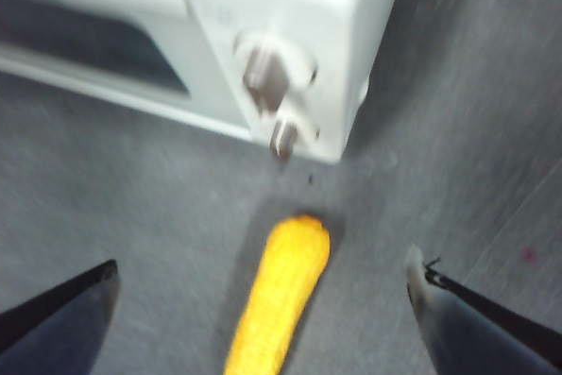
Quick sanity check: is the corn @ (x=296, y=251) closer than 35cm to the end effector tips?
yep
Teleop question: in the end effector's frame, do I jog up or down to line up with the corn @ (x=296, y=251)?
down
